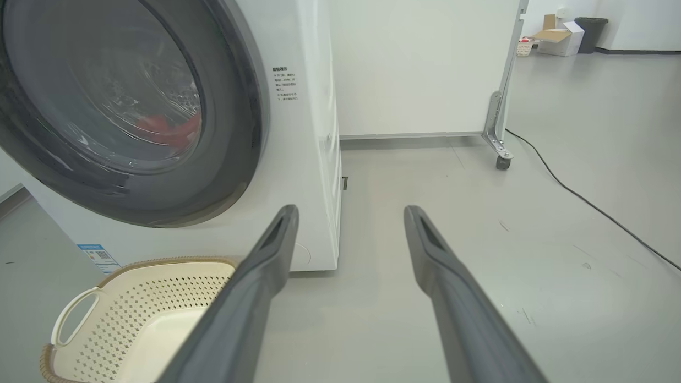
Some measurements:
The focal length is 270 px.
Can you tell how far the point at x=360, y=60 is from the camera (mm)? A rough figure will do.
Around 882 millimeters.
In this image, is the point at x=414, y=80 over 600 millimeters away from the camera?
Yes.
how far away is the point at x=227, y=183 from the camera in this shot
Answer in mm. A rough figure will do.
Around 414 millimeters.
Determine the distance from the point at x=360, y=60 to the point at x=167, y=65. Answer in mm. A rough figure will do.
Around 602 millimeters.
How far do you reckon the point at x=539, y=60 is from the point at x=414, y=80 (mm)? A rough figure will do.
Around 1997 millimeters.
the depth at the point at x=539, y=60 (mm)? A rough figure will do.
Around 2191 millimeters.
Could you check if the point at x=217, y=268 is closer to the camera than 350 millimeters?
No.
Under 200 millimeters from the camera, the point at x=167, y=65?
No.
